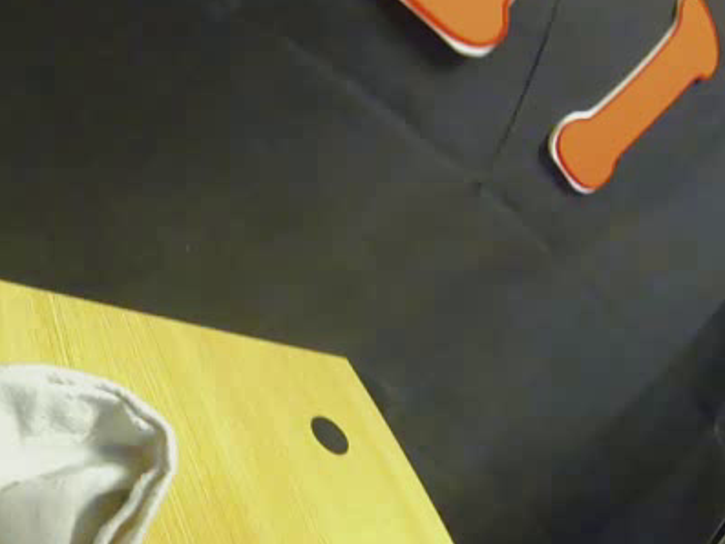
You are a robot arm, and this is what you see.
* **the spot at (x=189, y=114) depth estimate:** 33.0 cm
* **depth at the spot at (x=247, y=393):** 49.9 cm
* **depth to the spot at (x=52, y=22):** 24.4 cm
